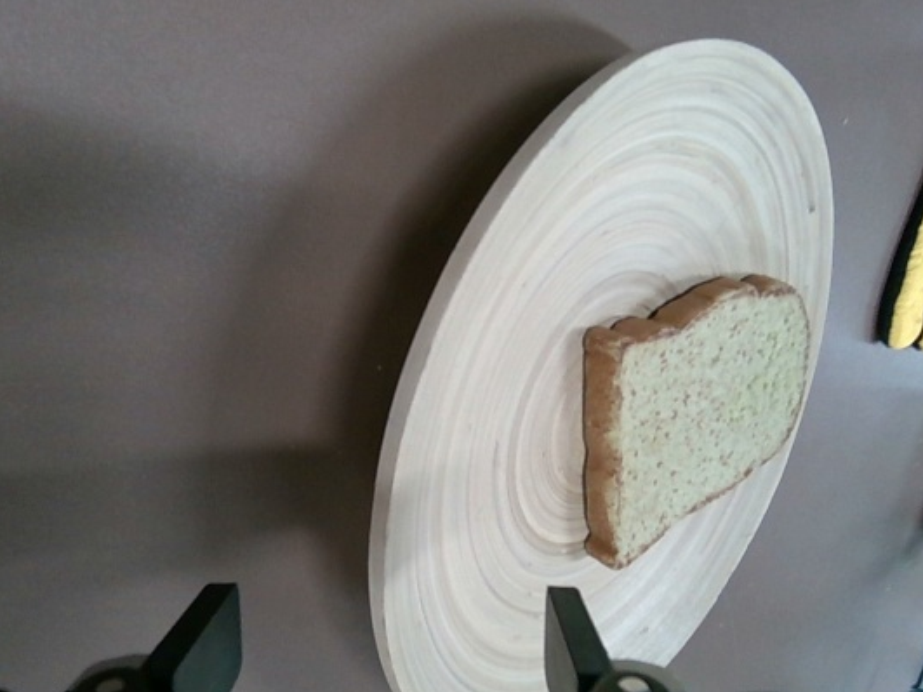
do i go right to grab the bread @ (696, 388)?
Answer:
yes
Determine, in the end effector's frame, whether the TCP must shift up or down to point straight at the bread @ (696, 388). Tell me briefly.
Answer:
Go up.
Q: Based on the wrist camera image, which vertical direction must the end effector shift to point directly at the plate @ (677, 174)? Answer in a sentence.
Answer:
From the wrist cam's viewpoint, getting the tool on the plate means going up.
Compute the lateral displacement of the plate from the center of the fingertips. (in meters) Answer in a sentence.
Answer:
The left-right offset of the plate with respect to the end effector is 0.108 metres right.
